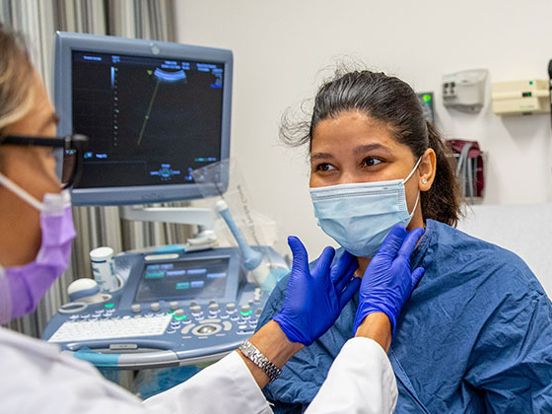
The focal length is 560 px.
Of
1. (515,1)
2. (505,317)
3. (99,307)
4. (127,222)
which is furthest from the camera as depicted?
(127,222)

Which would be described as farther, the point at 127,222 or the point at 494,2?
the point at 127,222

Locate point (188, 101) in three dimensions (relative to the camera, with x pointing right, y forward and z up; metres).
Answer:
(-0.30, 1.95, 0.37)

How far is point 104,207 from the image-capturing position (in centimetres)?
241

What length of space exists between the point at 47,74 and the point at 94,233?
0.65 metres

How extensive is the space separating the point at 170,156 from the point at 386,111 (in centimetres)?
93

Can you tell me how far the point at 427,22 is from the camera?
2327 millimetres

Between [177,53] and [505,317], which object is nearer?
[505,317]

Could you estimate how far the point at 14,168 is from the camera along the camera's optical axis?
685 mm

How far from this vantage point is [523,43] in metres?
2.15

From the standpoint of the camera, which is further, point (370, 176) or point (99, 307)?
point (99, 307)

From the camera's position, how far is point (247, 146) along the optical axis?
2.84 meters

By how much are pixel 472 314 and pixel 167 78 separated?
1.27 metres

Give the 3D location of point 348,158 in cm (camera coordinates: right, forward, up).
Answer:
(16, 123, 11)

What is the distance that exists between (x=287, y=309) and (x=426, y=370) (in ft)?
1.00

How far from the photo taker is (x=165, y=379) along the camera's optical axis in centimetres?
194

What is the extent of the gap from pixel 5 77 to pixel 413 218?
92 cm

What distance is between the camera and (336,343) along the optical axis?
1.25 meters

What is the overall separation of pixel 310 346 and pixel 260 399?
7.7 inches

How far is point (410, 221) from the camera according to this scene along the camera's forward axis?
1.30 metres

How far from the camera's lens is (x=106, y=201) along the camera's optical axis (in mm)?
1857

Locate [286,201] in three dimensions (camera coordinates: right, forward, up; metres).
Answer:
(0.05, 2.77, 0.03)

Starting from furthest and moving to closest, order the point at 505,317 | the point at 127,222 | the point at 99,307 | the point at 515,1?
1. the point at 127,222
2. the point at 515,1
3. the point at 99,307
4. the point at 505,317
